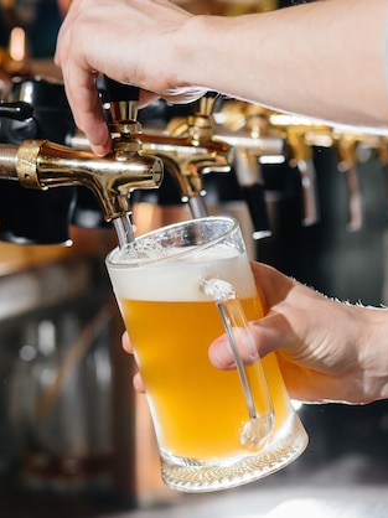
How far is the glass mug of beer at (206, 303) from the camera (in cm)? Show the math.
Endpoints: (160, 228), (243, 484)
Real size ~ 23.2 cm
Apparent size = sqrt((243 - 160)**2 + (484 - 228)**2) = 269 px
Focal length ~ 1050 px
Distance from the camera = focal length * real size / apparent size = 1050 * 23.2 / 269 = 90.6 cm
